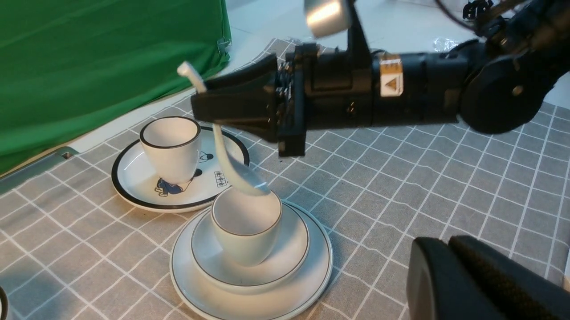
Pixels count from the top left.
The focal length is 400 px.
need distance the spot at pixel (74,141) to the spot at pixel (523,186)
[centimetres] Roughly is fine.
That's roughly 68cm.
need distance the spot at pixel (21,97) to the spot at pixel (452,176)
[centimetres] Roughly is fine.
That's roughly 63cm.
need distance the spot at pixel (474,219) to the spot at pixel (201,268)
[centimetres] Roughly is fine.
That's roughly 36cm.
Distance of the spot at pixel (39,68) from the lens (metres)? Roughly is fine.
0.58m or so.
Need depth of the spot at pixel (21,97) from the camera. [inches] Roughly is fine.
It's 22in away.
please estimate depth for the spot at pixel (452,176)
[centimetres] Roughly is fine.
Estimated at 60cm.
